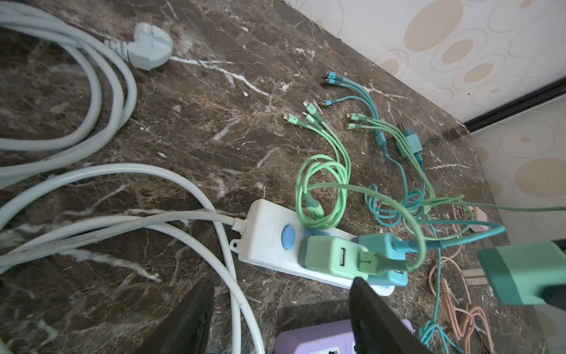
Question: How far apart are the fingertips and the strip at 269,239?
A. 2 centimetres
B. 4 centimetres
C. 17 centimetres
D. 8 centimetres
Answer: D. 8 centimetres

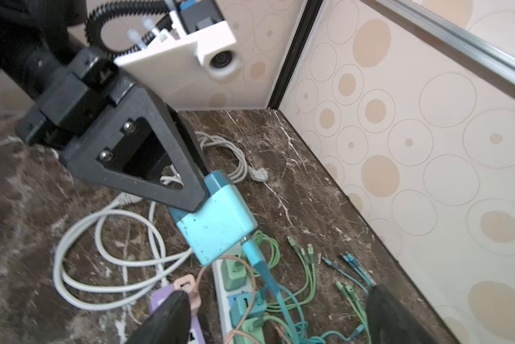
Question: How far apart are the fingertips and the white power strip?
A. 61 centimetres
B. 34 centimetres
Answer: B. 34 centimetres

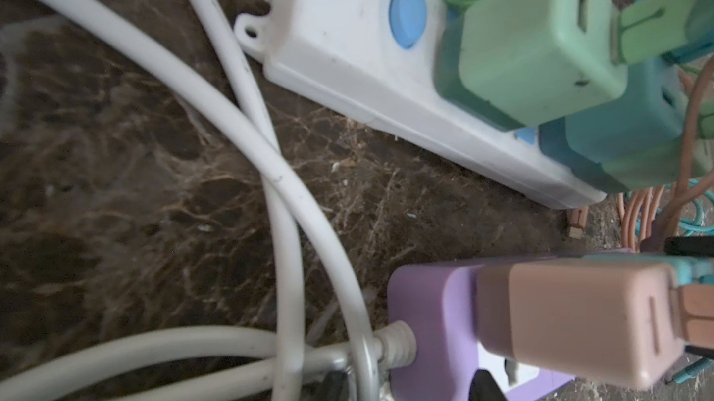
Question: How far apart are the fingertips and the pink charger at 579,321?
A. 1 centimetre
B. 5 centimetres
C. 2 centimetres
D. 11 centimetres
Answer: B. 5 centimetres

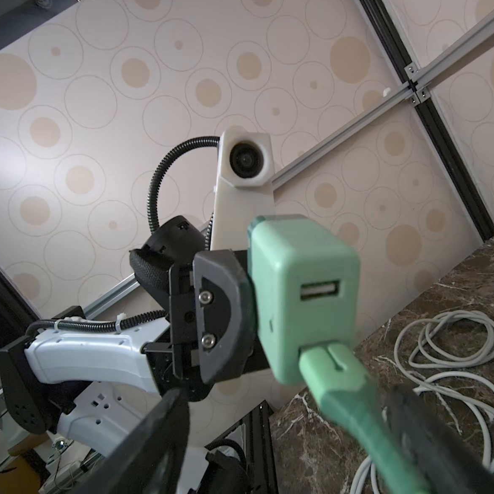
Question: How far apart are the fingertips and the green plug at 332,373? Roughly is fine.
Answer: 3 centimetres

